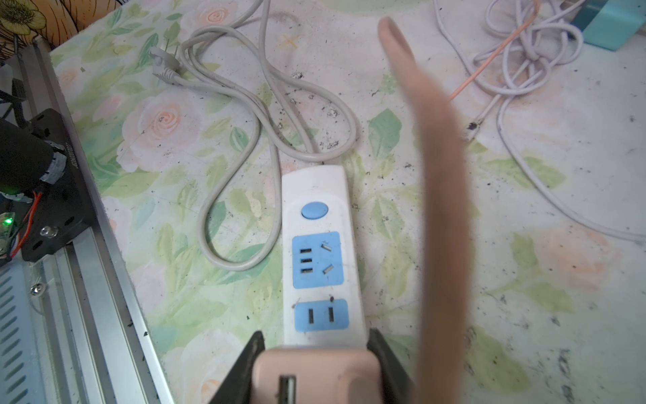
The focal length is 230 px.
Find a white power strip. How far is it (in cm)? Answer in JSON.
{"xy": [324, 320], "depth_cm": 13.9}
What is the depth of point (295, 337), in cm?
13.7
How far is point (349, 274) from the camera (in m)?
0.147
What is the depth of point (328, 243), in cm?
15.6
